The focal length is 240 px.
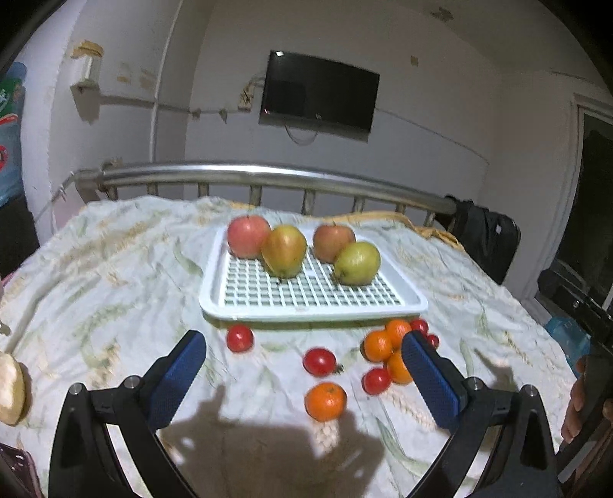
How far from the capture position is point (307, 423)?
174 millimetres

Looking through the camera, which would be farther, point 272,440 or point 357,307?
point 357,307

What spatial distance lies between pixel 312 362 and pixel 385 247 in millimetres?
383

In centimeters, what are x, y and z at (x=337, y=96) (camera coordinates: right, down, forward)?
(22.7, -109.5, 124.5)

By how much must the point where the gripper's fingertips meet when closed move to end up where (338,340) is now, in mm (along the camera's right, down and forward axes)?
(44, 58, 144)

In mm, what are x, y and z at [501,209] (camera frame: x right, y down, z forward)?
(1897, -523, 1607)

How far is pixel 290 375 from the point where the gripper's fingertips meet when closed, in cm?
11.8

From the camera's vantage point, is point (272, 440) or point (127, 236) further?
point (127, 236)

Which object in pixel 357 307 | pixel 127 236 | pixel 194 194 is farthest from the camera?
pixel 194 194

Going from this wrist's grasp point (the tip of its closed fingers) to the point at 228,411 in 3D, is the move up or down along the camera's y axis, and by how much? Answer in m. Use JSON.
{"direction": "down", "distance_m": 0.095}

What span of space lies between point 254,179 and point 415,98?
167.4cm

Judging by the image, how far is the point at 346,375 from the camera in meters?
0.228

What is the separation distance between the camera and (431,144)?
1.562 m

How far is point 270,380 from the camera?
0.209 m

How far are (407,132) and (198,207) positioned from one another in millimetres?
1707

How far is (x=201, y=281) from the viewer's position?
31.8 cm

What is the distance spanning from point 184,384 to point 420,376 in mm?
102

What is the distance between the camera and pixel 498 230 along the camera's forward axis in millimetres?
723

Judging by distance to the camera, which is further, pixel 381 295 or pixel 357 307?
pixel 381 295

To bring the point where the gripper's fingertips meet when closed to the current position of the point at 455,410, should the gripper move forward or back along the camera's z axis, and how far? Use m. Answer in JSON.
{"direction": "back", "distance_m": 0.075}

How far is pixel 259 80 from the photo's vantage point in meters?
1.169

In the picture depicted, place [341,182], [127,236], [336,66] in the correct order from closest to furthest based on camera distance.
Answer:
1. [127,236]
2. [341,182]
3. [336,66]

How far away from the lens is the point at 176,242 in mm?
401

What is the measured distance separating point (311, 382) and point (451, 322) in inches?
10.60

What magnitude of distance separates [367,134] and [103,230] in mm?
1677

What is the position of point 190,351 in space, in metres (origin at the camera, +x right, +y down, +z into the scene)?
(-0.050, 0.039, 0.091)

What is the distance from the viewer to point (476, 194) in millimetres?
1864
